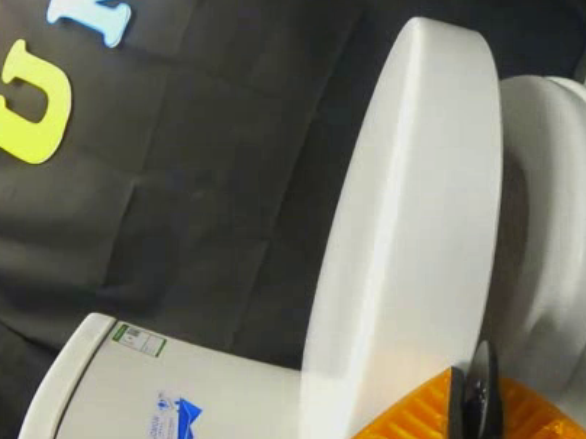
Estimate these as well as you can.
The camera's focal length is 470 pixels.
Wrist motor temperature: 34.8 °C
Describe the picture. A white toilet with stickers on its tank stands in front of a creased black backdrop with colourful letters, with orange gripper fingers at the bottom edge.
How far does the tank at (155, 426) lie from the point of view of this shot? Close to 0.449 metres.
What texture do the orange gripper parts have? Raised parallel ridges
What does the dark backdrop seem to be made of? Fabric
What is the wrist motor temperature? The wrist motor temperature is 34.8 °C.
